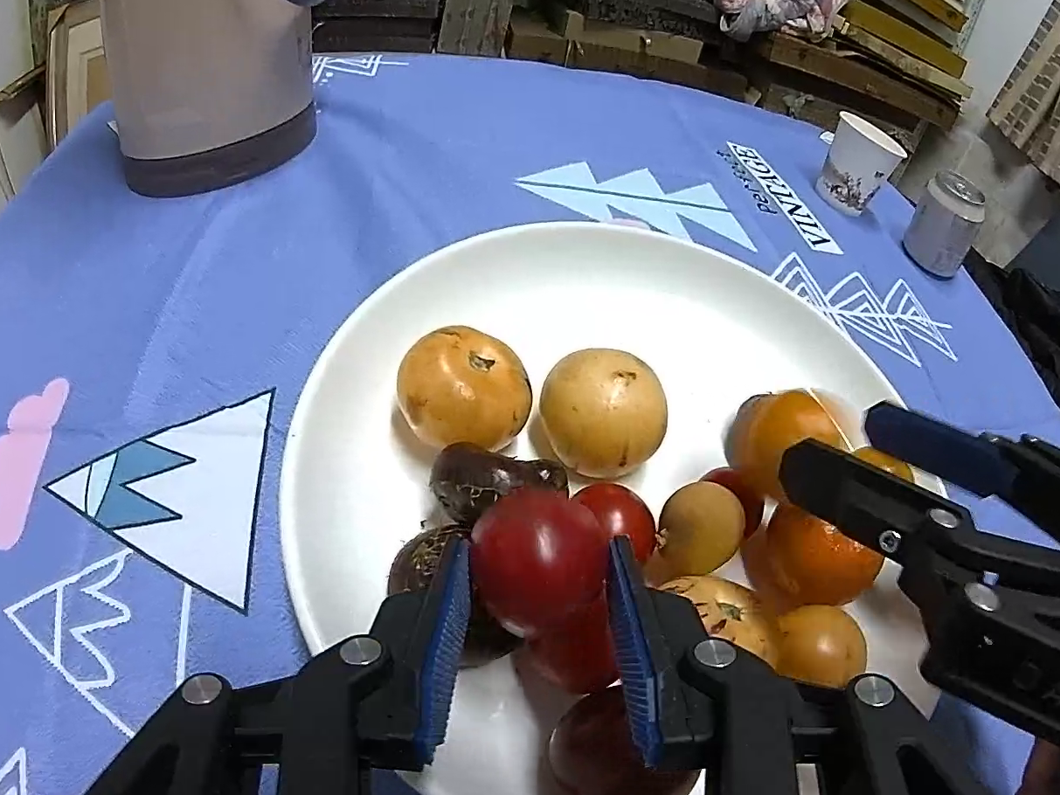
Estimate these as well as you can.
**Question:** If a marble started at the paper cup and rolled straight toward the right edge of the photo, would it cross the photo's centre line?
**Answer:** no

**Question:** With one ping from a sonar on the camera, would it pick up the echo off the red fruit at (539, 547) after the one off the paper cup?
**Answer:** no

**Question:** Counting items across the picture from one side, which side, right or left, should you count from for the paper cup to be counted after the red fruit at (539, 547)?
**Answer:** left

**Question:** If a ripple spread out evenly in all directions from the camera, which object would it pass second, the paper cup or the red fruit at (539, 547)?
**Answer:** the paper cup

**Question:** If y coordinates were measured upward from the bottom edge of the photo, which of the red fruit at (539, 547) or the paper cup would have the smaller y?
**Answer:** the red fruit

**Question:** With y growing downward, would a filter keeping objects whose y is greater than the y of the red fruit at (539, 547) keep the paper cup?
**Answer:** no

